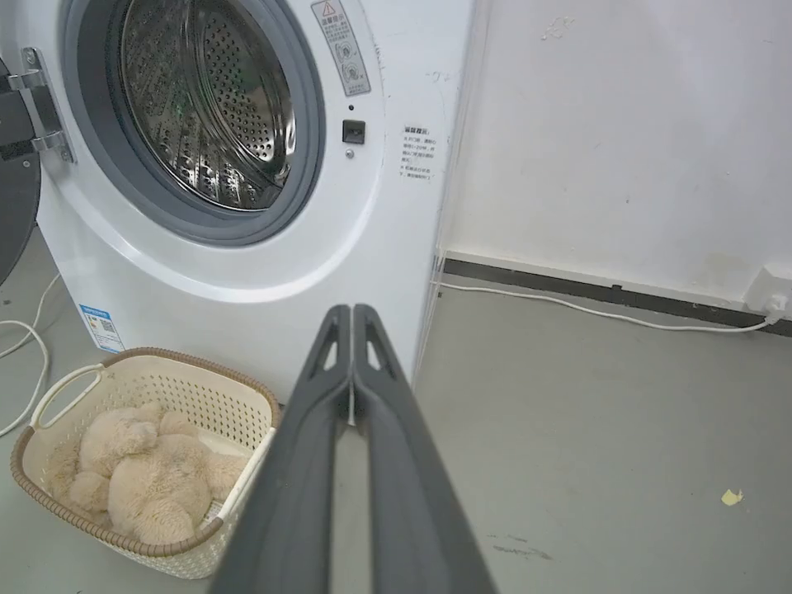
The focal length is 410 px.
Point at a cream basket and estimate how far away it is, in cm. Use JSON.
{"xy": [229, 405], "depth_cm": 60.4}
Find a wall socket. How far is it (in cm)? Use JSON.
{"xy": [779, 281], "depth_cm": 76.7}
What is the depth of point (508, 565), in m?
0.514
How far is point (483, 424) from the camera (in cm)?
68.7
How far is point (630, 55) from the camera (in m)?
0.682
